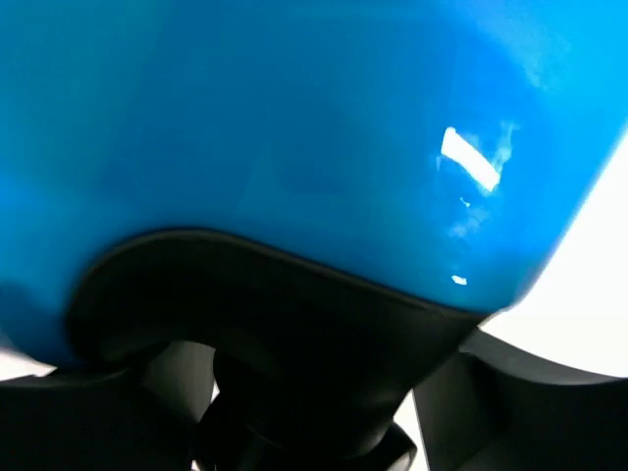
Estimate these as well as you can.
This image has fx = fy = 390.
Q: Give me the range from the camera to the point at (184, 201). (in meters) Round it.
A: 0.07
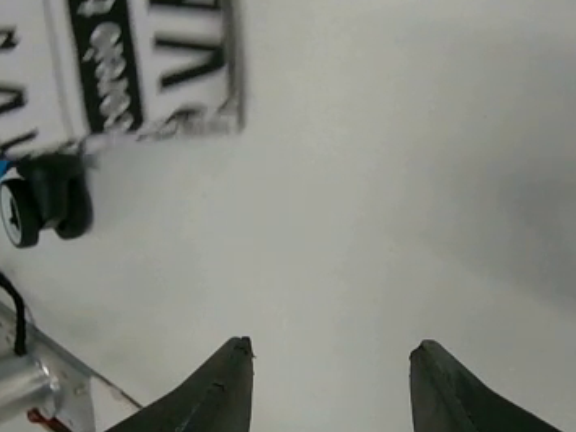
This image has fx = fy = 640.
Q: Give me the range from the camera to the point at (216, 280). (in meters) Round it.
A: 0.44
